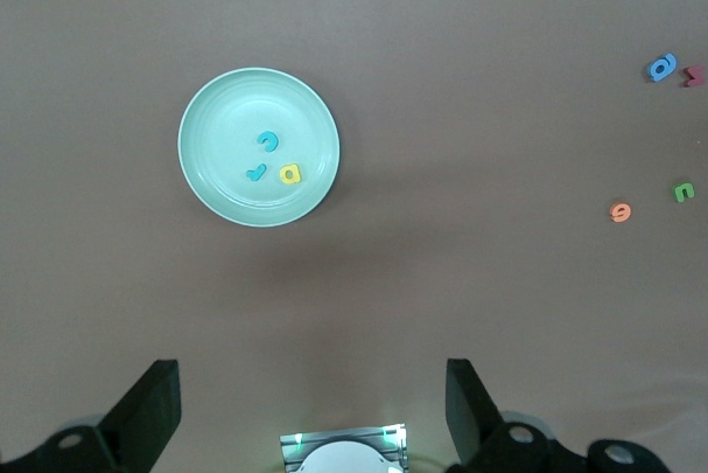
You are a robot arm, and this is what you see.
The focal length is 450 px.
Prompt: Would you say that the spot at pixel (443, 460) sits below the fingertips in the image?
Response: Yes.

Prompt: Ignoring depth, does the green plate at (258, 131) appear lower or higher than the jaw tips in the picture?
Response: In the picture, the green plate at (258, 131) appears higher than the jaw tips.

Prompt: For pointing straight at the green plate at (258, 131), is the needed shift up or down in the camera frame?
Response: Go up to aim at the green plate at (258, 131).

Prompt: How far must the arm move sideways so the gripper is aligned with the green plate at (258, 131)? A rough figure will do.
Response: Around 97 mm left.

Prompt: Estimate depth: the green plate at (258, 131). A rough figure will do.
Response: That's 569 mm.

